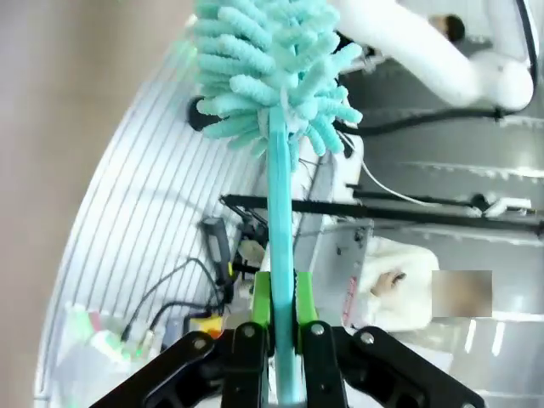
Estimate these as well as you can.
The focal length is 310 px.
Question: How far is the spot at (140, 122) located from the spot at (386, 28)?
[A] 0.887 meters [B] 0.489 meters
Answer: [B] 0.489 meters

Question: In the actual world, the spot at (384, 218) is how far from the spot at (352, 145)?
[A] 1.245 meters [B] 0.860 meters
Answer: [B] 0.860 meters

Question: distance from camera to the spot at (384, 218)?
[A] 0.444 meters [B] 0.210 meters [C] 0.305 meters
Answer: [A] 0.444 meters

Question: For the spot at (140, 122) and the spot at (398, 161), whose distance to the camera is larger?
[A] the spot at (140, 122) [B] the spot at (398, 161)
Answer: [B] the spot at (398, 161)

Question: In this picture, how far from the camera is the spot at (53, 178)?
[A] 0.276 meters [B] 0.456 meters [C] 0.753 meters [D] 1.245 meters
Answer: [A] 0.276 meters

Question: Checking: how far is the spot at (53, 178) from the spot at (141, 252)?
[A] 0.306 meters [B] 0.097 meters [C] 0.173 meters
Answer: [A] 0.306 meters

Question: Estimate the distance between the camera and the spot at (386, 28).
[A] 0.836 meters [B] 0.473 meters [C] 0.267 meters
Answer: [B] 0.473 meters

